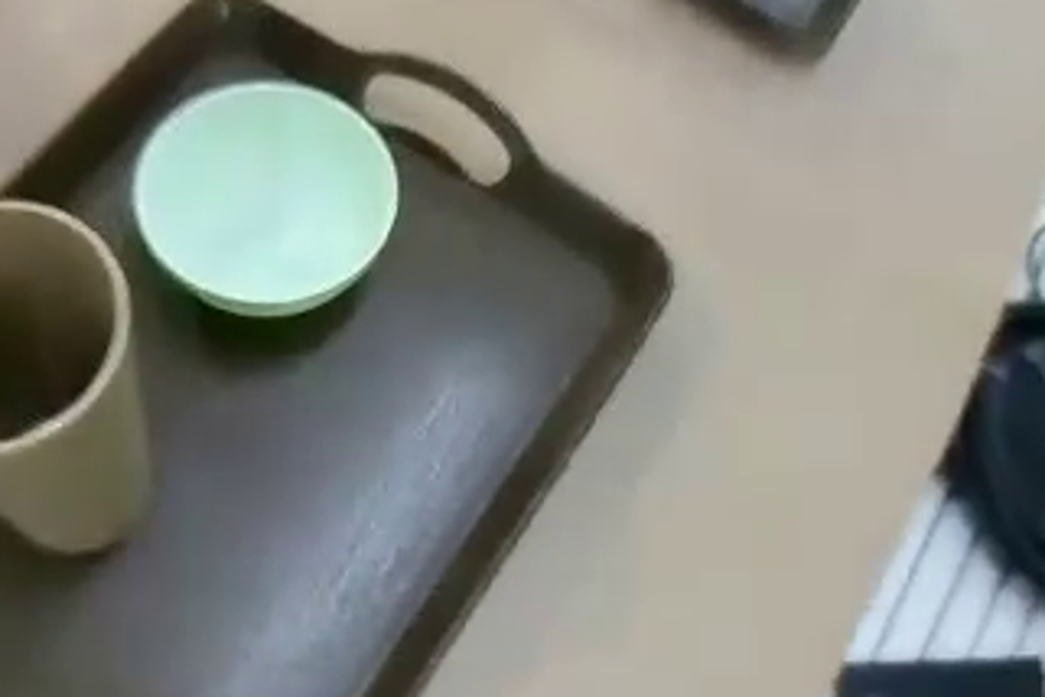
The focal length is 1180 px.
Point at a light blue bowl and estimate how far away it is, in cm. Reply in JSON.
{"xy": [265, 187], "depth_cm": 53.6}
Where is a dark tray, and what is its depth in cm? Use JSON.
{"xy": [190, 692], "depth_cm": 47.8}
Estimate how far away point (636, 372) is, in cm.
56.4
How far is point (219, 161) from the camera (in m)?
0.523
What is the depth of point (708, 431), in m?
0.559
